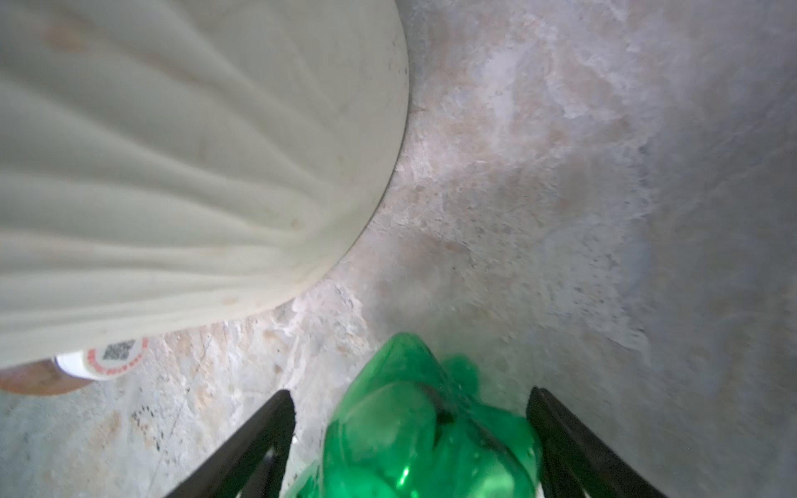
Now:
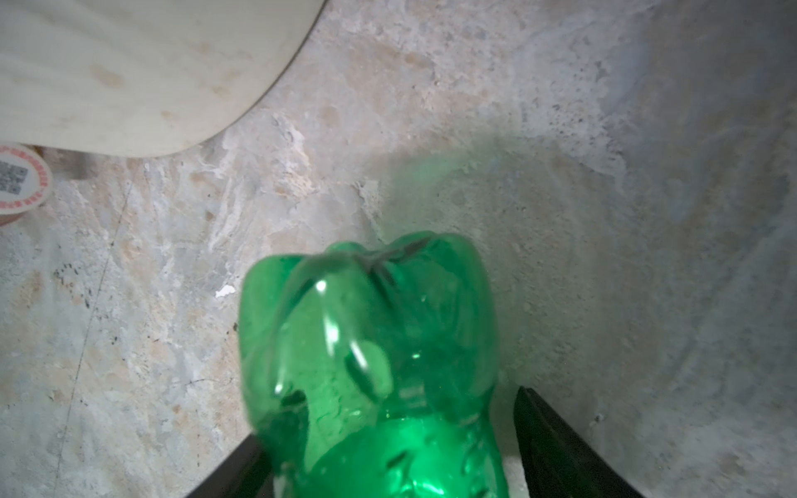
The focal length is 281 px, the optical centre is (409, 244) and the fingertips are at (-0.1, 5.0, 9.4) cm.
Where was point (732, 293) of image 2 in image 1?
[779, 469]
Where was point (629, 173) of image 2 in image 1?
[653, 348]
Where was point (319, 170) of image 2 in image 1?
[376, 333]
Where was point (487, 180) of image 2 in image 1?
[526, 349]
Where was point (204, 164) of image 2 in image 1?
[275, 323]
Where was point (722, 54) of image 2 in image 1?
[713, 253]
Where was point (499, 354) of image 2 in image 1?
out of view
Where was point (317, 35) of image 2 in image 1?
[373, 225]
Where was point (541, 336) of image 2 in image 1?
out of view
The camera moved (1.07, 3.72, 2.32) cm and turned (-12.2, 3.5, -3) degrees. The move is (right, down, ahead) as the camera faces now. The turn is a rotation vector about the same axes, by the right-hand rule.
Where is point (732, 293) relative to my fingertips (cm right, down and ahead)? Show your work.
Match in image 1: (779, 469)
Lens distortion: small
Corrected for the turn = (779, 469) rotated by (12.2, -3.5, 3) degrees = (686, 388)
Disparity in y = 388 - 293 = 95 px
Pixels from centre = 388 - 244 = 144 px
Depth = (focal length * move down - pixels from centre * move ahead) / disparity = (281 * 3.72 - 144 * 2.32) / 95 = (1045.32 - 334.08) / 95 = 711.24 / 95 = 7.5 cm
Right of the camera = (x - centre x) * depth / focal length = (732 - 409) * 7.5 / 281 = 8.6 cm
Down from the camera = (y - centre y) * depth / focal length = (293 - 244) * 7.5 / 281 = 1.3 cm
Offset = (right, down, depth) - fingertips = (8.6, 1.3, 7.5) - (-0.1, 5.0, 9.4) = (8.7, -3.7, -1.9) cm
Between the fingers? no
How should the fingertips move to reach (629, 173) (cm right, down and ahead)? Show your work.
Match in image 1: (653, 348)
Lens distortion: small, but non-square pixels can throw off triangulation
Depth: about 8.6 cm
Right of the camera = (x - centre x) * depth / focal length = (629 - 409) * 8.6 / 281 = 6.7 cm
Down from the camera = (y - centre y) * depth / focal length = (173 - 244) * 8.6 / 281 = -2.2 cm
Offset = (right, down, depth) - fingertips = (6.7, -2.2, 8.6) - (-0.1, 5.0, 9.4) = (6.8, -7.2, -0.8) cm
Between the fingers? no
